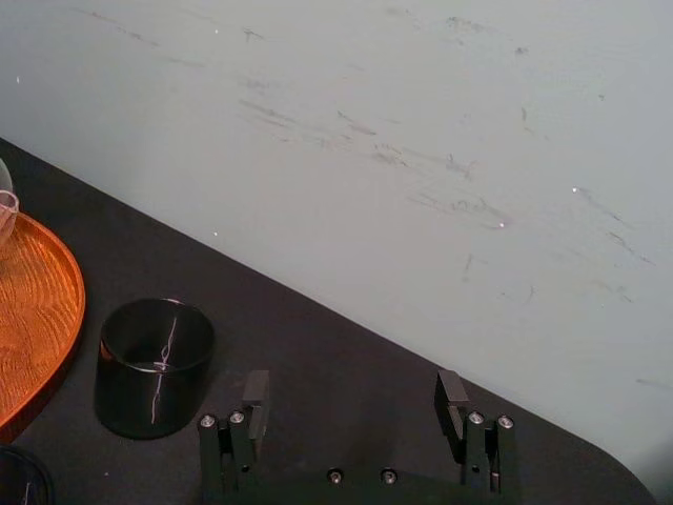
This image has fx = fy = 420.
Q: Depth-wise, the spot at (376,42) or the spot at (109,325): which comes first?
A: spot at (109,325)
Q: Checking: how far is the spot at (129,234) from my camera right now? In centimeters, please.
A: 43.1
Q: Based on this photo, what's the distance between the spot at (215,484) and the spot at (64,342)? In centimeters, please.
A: 21.2
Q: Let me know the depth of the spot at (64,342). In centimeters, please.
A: 28.4
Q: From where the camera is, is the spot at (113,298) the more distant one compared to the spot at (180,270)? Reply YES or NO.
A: NO.
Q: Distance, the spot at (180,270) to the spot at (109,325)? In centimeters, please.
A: 16.8
